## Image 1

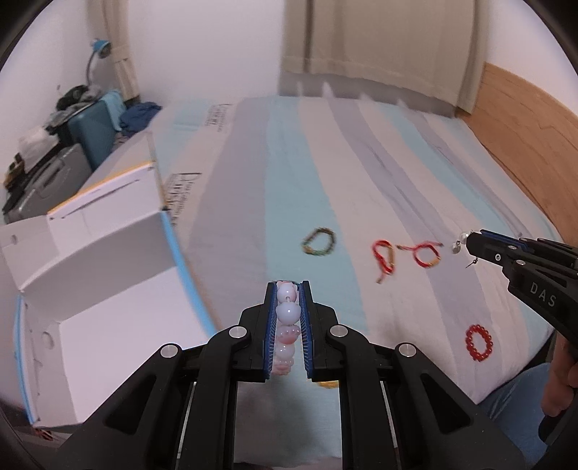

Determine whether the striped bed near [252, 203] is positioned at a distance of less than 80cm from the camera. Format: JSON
{"value": true}

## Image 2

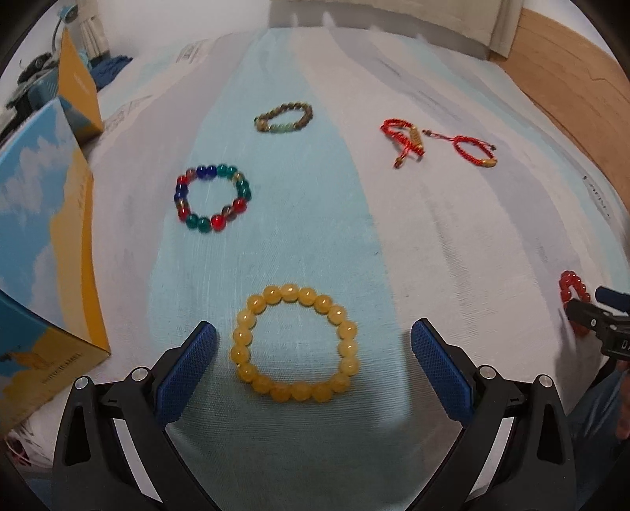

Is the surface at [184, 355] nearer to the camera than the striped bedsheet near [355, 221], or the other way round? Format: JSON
{"value": "surface at [184, 355]"}

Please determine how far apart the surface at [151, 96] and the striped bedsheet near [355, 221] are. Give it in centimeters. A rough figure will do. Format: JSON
{"value_cm": 51}

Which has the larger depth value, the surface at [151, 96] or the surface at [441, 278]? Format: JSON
{"value": "surface at [151, 96]"}

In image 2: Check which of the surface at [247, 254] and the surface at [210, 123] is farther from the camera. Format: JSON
{"value": "surface at [210, 123]"}

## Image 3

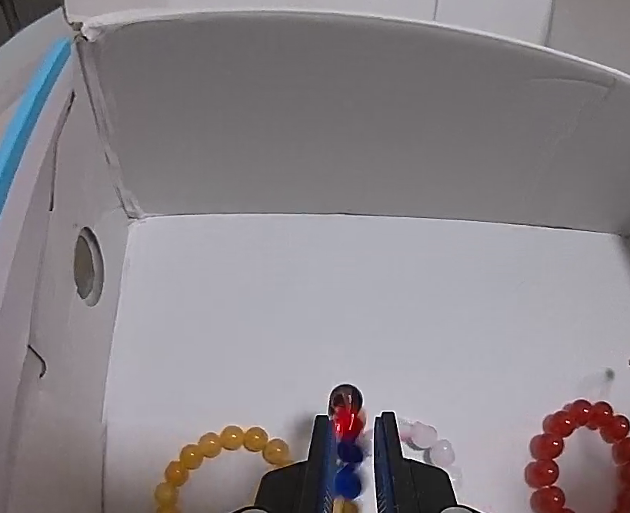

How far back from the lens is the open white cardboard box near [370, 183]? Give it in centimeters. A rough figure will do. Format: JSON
{"value_cm": 24}

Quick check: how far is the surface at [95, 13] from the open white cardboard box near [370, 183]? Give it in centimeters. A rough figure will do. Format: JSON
{"value_cm": 16}

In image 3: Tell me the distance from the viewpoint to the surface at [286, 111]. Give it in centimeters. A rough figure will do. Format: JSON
{"value_cm": 20}

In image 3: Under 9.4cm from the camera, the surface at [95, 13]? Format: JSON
{"value": false}

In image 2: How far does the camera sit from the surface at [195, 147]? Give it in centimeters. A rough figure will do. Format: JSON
{"value_cm": 20}

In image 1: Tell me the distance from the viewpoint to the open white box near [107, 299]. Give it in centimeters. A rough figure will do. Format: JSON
{"value_cm": 29}

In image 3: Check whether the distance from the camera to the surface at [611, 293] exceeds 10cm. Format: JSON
{"value": true}

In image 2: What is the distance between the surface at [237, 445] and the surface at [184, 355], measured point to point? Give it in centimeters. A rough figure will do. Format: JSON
{"value_cm": 5}

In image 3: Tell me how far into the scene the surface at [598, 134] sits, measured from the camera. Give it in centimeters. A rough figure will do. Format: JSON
{"value_cm": 21}

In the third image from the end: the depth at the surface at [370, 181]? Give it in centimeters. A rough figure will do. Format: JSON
{"value_cm": 55}

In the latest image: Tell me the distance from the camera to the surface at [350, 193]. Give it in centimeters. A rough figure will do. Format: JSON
{"value_cm": 25}

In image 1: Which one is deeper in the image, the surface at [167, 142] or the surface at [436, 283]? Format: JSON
{"value": "surface at [167, 142]"}

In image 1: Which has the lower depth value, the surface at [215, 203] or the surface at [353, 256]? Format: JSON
{"value": "surface at [353, 256]"}

